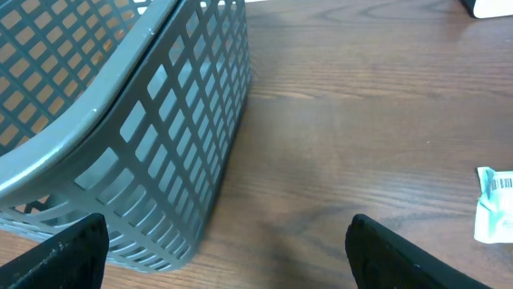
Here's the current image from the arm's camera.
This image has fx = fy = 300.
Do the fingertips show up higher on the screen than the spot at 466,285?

Yes.

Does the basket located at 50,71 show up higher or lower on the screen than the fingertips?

In the photo, the basket located at 50,71 appears higher than the fingertips.

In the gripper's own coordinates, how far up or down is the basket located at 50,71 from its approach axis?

The TCP, moving up or down in the tool frame to center on the basket located at 50,71, needs to go 41 mm down.

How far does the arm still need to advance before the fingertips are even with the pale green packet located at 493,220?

165 mm more.

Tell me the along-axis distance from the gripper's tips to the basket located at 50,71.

333 mm from the fingertips.

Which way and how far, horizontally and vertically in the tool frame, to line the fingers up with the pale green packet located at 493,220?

The gripper should go 287 mm right and 155 mm down.

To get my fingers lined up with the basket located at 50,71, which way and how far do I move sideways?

Looks like 246 mm left.

